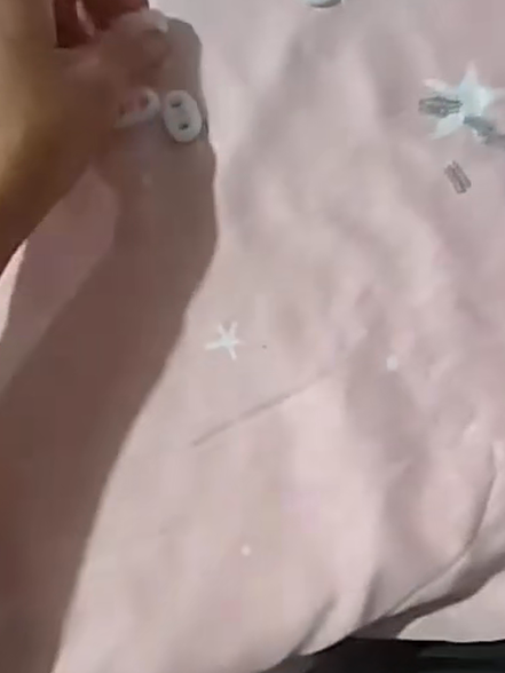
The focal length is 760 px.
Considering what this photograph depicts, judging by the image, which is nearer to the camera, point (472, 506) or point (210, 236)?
point (472, 506)

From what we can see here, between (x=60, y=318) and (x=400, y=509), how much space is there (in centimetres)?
15.3

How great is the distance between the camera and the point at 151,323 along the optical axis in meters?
0.310

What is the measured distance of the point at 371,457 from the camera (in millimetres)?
285

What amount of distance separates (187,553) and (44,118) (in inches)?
6.42

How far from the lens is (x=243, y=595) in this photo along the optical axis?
0.285 m

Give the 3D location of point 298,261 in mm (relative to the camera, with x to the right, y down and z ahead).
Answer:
(18, -30, 304)

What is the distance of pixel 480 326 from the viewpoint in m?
0.295

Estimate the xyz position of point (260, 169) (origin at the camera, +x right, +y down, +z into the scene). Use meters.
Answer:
(0.003, -0.068, 0.310)

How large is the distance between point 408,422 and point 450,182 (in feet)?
0.324

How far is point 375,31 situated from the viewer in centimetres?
31.9

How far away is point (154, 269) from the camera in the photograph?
0.312 metres

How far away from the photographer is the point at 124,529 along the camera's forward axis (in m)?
0.289

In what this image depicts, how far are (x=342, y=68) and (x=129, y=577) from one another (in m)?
0.221

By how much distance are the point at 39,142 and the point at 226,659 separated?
19.4 centimetres

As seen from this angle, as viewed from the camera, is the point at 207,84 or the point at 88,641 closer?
the point at 88,641

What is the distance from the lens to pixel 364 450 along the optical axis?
286 mm

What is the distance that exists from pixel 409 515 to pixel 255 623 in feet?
0.228

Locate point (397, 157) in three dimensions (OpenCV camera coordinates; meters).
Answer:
(0.059, -0.073, 0.308)

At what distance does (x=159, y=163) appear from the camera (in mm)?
314
